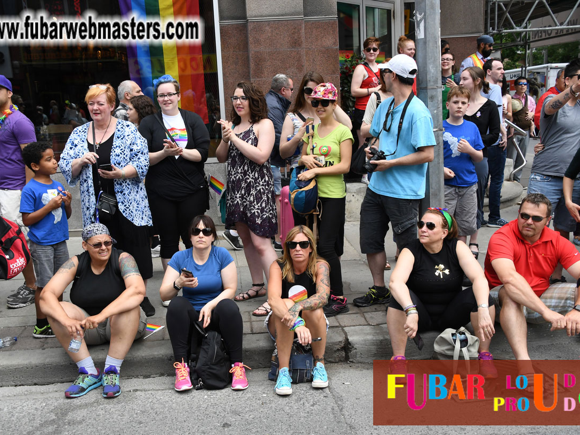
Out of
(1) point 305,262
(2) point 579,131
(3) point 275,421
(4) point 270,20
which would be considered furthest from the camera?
(4) point 270,20

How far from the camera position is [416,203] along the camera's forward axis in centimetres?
456

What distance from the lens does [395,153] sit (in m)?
4.46

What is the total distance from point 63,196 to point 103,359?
1.34 meters

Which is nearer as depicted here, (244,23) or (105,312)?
(105,312)

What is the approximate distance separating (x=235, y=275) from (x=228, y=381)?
2.48 ft

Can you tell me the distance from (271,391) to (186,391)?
58 centimetres

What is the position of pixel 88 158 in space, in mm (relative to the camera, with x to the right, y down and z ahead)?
(-1540, -451, 4278)

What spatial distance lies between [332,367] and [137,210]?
1979 mm

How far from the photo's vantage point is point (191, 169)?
488cm

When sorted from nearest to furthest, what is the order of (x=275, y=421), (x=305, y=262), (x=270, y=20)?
(x=275, y=421), (x=305, y=262), (x=270, y=20)

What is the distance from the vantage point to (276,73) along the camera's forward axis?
743cm

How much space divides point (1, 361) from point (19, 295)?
1.26m

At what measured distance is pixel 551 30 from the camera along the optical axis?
484 inches

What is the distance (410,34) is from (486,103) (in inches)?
251

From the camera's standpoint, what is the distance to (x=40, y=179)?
450 cm

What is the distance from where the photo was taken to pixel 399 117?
14.3 ft

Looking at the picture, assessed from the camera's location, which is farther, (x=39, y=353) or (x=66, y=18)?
(x=66, y=18)

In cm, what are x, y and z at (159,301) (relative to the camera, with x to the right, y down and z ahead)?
(-120, 78, 515)

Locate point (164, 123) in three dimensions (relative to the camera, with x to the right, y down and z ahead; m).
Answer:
(-1.09, -0.81, 4.87)

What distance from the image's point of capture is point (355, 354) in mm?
4294

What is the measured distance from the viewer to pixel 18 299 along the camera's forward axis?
5186mm

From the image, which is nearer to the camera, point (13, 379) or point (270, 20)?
point (13, 379)
